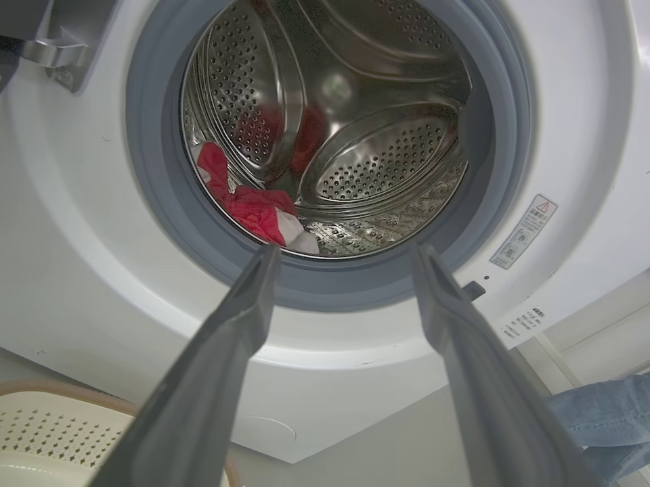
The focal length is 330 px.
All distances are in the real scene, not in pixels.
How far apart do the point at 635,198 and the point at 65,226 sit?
514 millimetres

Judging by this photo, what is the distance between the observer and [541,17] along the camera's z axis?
0.212 m

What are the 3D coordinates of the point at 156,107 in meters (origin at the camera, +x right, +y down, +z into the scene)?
(-0.134, -0.108, 0.270)

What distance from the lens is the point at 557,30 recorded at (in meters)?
0.215

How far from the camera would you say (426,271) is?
0.091 meters

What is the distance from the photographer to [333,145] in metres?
0.659

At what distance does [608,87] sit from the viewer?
0.228 meters

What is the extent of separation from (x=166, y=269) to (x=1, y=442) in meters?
0.272

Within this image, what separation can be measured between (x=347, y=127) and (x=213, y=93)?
25.5cm

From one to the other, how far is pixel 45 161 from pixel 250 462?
53.6 cm

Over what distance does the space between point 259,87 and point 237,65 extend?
0.051m

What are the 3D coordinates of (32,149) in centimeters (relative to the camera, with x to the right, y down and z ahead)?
(-24.2, -7.8, 28.3)

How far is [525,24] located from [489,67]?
35 mm

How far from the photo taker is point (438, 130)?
64.3 centimetres

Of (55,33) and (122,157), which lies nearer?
(55,33)

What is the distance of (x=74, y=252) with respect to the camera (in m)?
0.331

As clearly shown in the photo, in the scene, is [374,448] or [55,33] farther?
[374,448]

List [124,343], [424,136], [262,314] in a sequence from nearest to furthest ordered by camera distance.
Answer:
[262,314] < [124,343] < [424,136]

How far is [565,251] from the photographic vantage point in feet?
0.997

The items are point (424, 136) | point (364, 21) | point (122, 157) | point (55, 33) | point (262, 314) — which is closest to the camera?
point (262, 314)

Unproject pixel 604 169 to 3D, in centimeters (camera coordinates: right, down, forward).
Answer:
(23.6, -6.3, 25.9)

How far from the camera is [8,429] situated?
0.369 meters
